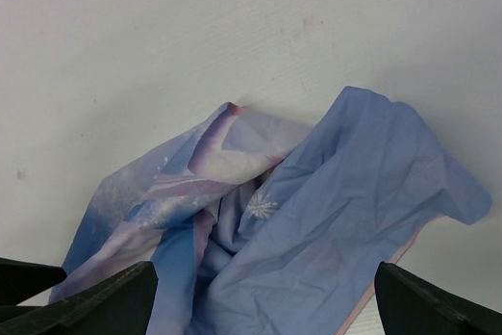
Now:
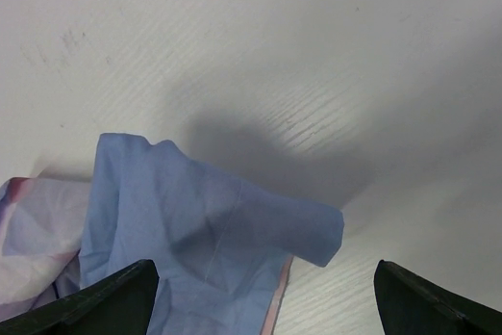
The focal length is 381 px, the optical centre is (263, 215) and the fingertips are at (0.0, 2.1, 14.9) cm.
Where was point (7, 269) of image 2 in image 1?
[223, 158]
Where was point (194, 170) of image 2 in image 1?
[420, 124]
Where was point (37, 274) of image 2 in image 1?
[251, 167]
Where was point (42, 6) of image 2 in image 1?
out of view
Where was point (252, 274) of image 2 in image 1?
[401, 221]
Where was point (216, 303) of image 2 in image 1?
[354, 240]
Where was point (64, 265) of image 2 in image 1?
[270, 167]
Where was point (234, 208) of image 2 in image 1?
[435, 158]
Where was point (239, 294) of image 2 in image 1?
[375, 239]
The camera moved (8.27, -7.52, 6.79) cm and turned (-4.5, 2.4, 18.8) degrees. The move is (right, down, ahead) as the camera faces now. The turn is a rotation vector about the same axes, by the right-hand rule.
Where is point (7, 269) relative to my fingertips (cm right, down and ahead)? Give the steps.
Match in image 1: (223, 158)
Lens distortion: small
With the camera's turn undone = (223, 158) rotated by (4.5, -2.4, -18.8) degrees = (185, 146)
Parallax in x = 185 - 7 = 178 px
Pixels from centre = 185 - 263 = -78 px
Depth = (focal length * move right - pixels from centre * move ahead) / parallax = (381 * 8.27 - (-78) * 6.79) / 178 = (3150.87 - (-529.62)) / 178 = 3680.49 / 178 = 20.7 cm
Right of the camera ~ -14.1 cm
Down from the camera ~ 3.0 cm
Offset = (right, down, depth) - fingertips = (-14.1, 3.0, 20.7) - (0.0, 2.1, 14.9) = (-14.1, 0.9, 5.8) cm
Between the fingers? no
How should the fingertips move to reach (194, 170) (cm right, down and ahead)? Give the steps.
Match in image 1: (420, 124)
Lens distortion: small
With the camera's turn undone = (420, 124) rotated by (4.5, -2.4, -18.8) degrees = (363, 50)
Parallax in x = 363 - 194 = 169 px
Pixels from centre = 363 - 263 = 100 px
Depth = (focal length * move right - pixels from centre * move ahead) / parallax = (381 * 8.27 - 100 * 6.79) / 169 = (3150.87 - 679) / 169 = 2471.87 / 169 = 14.6 cm
Right of the camera = (x - centre x) * depth / focal length = (194 - 263) * 14.6 / 381 = -2.6 cm
Down from the camera = (y - centre y) * depth / focal length = (170 - 215) * 14.6 / 381 = -1.7 cm
Offset = (right, down, depth) - fingertips = (-2.6, -1.7, 14.6) - (0.0, 2.1, 14.9) = (-2.6, -3.8, -0.3) cm
Between the fingers? no
